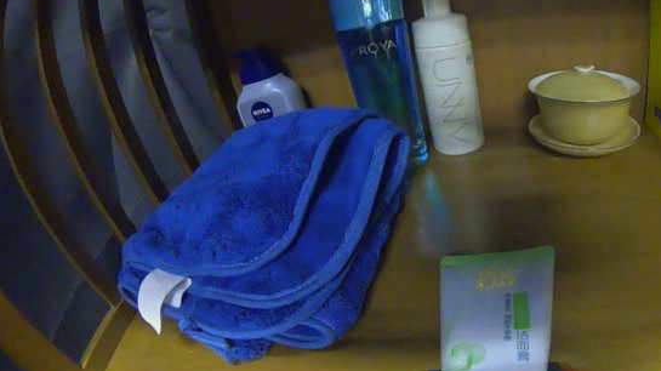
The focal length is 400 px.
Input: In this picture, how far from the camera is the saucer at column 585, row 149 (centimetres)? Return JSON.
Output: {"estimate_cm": 32.2}
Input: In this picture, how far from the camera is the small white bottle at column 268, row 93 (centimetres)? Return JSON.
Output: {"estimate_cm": 44.8}
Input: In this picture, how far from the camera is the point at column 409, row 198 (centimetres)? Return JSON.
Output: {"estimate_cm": 36.7}
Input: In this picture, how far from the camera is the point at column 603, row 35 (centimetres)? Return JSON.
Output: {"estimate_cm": 32.1}
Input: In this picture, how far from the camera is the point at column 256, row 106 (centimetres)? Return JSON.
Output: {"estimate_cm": 45.9}
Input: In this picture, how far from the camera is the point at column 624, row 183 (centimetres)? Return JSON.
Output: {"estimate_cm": 27.5}
